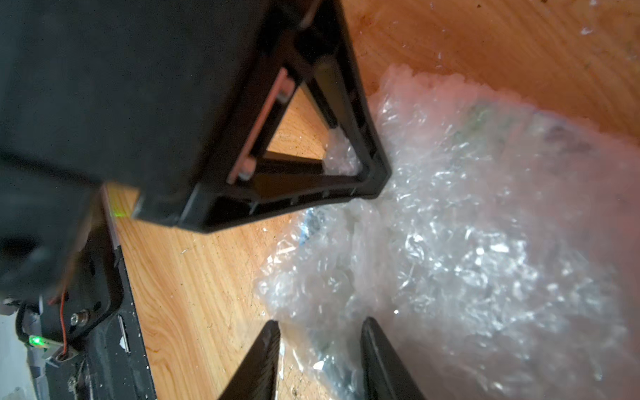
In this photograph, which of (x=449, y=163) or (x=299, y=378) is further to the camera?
(x=299, y=378)

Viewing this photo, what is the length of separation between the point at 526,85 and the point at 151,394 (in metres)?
0.33

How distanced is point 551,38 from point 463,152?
11.6 cm

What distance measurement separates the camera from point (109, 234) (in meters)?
0.24

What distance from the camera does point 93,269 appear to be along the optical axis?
231 millimetres

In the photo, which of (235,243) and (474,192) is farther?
(235,243)

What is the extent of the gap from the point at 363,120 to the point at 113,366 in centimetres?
28.7

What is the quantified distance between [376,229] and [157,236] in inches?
8.32

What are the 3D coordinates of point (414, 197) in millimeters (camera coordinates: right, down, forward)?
(40, -1, 101)

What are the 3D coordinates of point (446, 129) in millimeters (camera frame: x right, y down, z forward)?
(52, -27, 97)

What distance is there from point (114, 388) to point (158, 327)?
0.218 feet

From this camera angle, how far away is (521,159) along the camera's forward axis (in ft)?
0.28

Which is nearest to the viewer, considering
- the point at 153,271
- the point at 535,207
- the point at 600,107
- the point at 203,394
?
the point at 535,207

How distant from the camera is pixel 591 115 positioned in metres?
0.12

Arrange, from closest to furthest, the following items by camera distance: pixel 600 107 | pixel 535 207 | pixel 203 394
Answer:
pixel 535 207 < pixel 600 107 < pixel 203 394

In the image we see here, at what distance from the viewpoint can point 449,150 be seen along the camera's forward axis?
0.10m

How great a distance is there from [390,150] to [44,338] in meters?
0.34

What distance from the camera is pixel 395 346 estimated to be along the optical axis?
95mm

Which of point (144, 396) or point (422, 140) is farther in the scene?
point (144, 396)

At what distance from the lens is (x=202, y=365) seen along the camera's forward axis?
0.18 metres

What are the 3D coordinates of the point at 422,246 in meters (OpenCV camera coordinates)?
(0.042, 0.018, 0.098)

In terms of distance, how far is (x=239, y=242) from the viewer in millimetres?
189

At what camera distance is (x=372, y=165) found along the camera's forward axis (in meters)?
0.09
